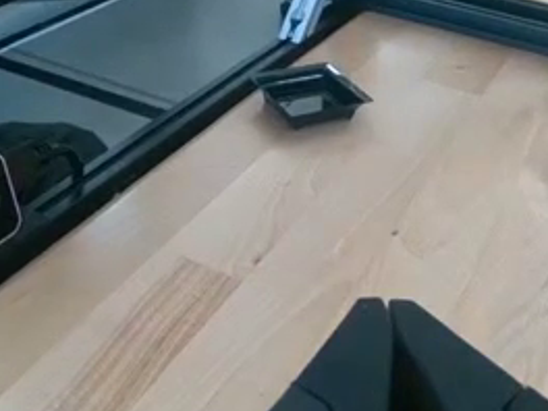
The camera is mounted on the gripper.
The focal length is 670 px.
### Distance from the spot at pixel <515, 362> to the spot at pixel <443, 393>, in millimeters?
228 mm.

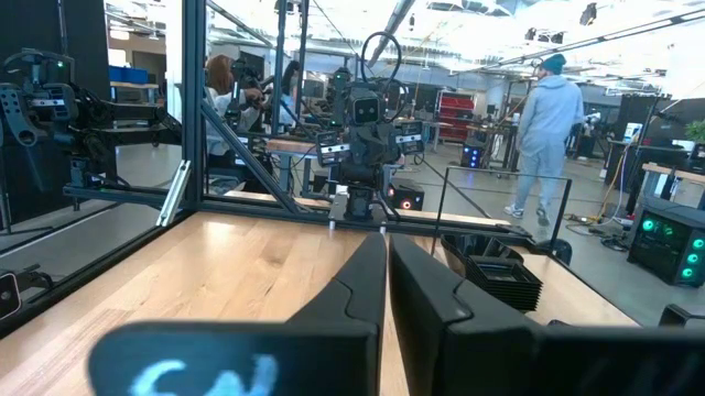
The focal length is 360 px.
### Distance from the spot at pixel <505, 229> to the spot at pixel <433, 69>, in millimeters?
3373 mm.

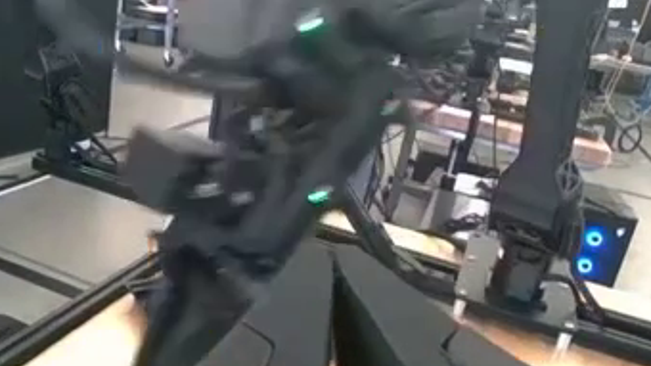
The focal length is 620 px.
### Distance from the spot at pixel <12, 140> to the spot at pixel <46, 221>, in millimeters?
811 mm.

